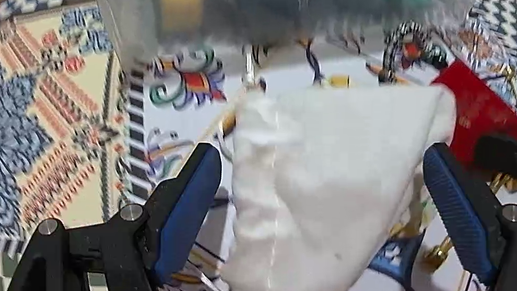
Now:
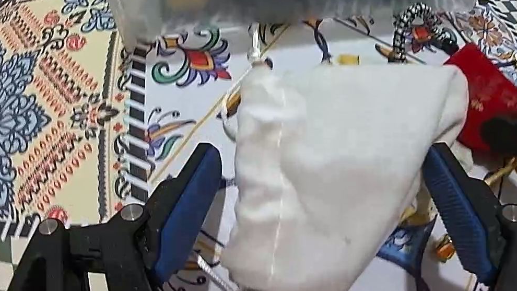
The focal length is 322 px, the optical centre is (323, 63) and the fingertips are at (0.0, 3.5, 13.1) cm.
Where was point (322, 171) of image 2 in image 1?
[315, 190]
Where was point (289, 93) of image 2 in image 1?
[282, 116]
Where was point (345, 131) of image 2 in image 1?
[337, 152]
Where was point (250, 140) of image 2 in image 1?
[246, 163]
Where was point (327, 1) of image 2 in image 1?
[319, 20]
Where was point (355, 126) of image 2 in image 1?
[346, 147]
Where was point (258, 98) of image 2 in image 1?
[252, 122]
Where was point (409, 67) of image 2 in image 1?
[398, 88]
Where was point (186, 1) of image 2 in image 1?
[181, 23]
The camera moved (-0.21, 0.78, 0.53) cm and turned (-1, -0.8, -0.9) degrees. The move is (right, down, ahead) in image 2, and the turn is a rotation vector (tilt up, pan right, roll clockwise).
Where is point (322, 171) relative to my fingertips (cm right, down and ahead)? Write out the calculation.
Match in image 1: (315, 190)
Lens distortion: too large to triangulate
Depth: about 10.4 cm
Right of the camera = (x - centre x) * depth / focal length = (322 - 323) * 10.4 / 322 = 0.0 cm
Down from the camera = (y - centre y) * depth / focal length = (171 - 63) * 10.4 / 322 = 3.5 cm
Offset = (right, down, depth) - fingertips = (0.0, 3.5, 10.4) - (0.0, 3.5, 13.1) = (0.0, 0.0, -2.7) cm
Is that point where the fingertips would close? maybe
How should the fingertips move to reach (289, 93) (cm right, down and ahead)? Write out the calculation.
Match in image 1: (282, 116)
Lens distortion: small
Without the rotation = (282, 116) rotated by (1, 0.8, 0.9) degrees = (286, 110)
Disparity in y = 110 - 93 = 17 px
Pixels from centre = 110 - 63 = 47 px
Depth = (focal length * move down - pixels from centre * move ahead) / disparity = (322 * 0.78 - 47 * 0.53) / 17 = (251.16 - 24.91) / 17 = 226.25 / 17 = 13.3 cm
Right of the camera = (x - centre x) * depth / focal length = (289 - 323) * 13.3 / 322 = -1.4 cm
Down from the camera = (y - centre y) * depth / focal length = (93 - 63) * 13.3 / 322 = 1.2 cm
Offset = (right, down, depth) - fingertips = (-1.4, 1.2, 13.3) - (0.0, 3.5, 13.1) = (-1.4, -2.3, 0.2) cm
Is that point where the fingertips would close? no
